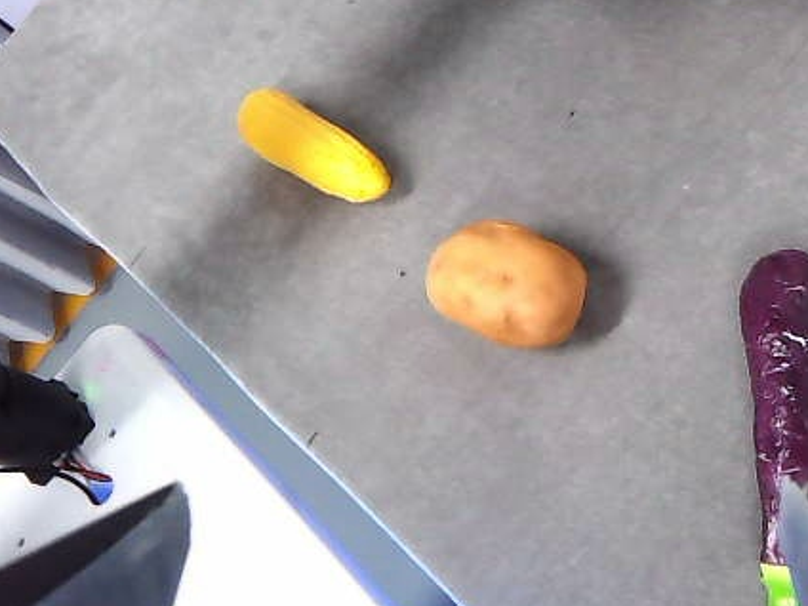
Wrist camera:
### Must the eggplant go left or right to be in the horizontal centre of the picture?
left

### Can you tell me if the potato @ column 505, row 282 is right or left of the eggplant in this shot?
left

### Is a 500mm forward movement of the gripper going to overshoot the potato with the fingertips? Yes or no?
yes

